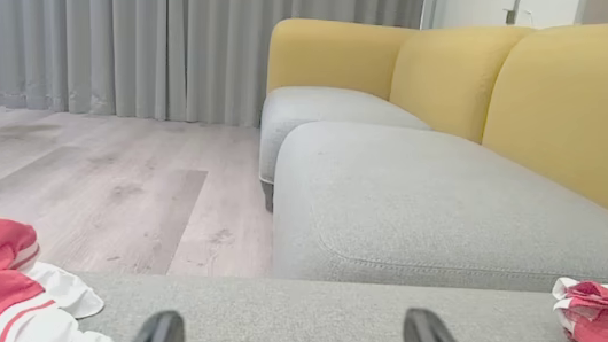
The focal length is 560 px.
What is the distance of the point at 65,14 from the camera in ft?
11.616

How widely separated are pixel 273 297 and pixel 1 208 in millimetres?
1555

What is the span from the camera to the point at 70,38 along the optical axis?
3568 millimetres

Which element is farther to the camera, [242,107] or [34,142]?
[242,107]

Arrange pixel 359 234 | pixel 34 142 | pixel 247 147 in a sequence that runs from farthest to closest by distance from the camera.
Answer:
pixel 247 147, pixel 34 142, pixel 359 234

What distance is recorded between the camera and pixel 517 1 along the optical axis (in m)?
2.346

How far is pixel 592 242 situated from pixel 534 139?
0.700 meters

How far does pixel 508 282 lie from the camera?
0.679 metres

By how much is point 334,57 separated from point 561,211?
2.131 meters

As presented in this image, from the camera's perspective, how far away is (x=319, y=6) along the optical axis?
12.063 ft

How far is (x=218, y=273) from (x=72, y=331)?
3.588 feet

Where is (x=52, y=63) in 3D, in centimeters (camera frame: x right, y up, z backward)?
(-154.7, 64.9, -358.4)

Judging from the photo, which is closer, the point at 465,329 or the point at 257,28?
the point at 465,329

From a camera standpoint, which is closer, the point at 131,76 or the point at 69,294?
the point at 69,294

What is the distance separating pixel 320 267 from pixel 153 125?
114.72 inches

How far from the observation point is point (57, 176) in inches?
84.33

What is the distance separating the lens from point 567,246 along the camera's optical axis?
0.734 metres

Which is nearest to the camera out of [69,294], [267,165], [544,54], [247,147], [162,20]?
[69,294]

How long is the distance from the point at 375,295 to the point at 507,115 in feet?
4.136

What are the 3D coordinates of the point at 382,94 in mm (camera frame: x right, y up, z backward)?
(385, 363, -2903)

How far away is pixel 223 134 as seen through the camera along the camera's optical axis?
3338 millimetres

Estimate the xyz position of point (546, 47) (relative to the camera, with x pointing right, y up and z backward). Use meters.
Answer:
(0.602, 0.300, -1.486)

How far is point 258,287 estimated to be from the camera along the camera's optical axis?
456 mm
